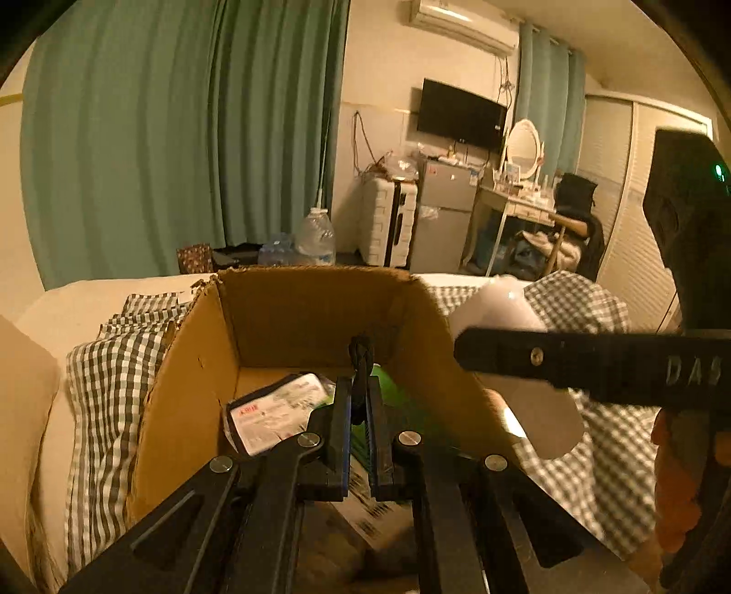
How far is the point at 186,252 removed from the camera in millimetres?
1269

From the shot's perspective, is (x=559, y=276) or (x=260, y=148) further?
(x=260, y=148)

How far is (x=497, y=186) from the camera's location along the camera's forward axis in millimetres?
1654

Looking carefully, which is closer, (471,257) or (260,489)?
(260,489)

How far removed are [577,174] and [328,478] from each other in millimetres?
2748

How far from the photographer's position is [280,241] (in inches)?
66.54

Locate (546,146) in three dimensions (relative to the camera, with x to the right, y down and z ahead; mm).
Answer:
(1515, -1293, 1586)

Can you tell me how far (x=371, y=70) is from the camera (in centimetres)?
132.7

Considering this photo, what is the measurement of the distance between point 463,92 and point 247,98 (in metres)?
1.422

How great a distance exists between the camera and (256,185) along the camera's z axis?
1.617m

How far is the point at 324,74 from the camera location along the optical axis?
1291 millimetres

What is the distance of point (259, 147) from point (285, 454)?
1863 millimetres

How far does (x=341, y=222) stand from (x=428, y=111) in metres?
1.009

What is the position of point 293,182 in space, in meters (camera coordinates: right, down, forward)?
(-0.418, -0.810, 1.659)

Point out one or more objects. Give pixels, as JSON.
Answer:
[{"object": "white-labelled packet", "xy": [274, 411]}]

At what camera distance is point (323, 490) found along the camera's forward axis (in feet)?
0.224

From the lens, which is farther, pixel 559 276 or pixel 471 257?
pixel 471 257

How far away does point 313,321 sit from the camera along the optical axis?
0.285m
